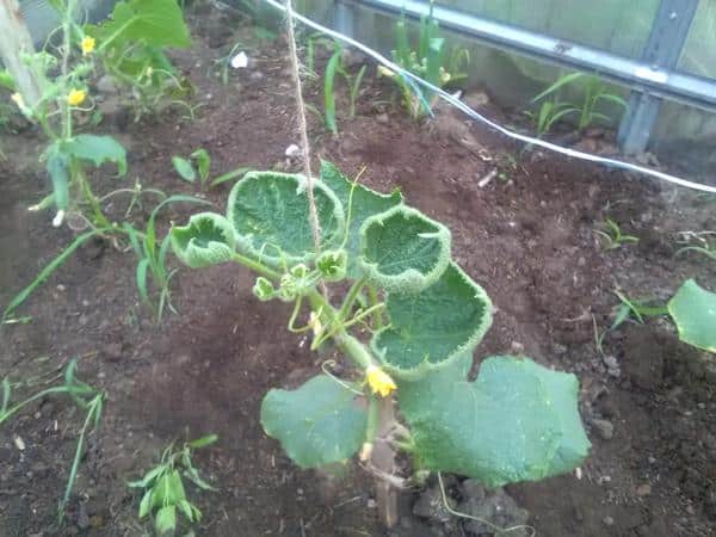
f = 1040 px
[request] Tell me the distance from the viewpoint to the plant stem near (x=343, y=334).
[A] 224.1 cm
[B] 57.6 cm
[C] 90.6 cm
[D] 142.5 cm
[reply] C
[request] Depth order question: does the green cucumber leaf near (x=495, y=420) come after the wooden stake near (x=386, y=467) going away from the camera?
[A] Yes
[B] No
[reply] B
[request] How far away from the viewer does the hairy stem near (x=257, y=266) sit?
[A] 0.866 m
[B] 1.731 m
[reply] A
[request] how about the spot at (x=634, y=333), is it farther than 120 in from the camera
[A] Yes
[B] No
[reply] B
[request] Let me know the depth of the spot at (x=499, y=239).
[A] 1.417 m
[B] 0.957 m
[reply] A
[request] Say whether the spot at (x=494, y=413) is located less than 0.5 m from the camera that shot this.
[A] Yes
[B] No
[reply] B
